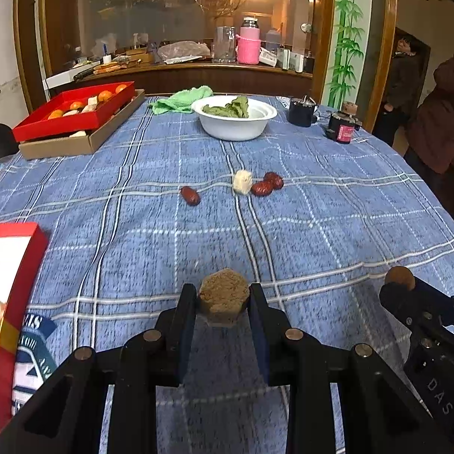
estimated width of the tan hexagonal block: 2.4 cm
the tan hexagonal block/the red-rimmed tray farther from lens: the red-rimmed tray
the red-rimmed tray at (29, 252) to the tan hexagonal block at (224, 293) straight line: 20.9 cm
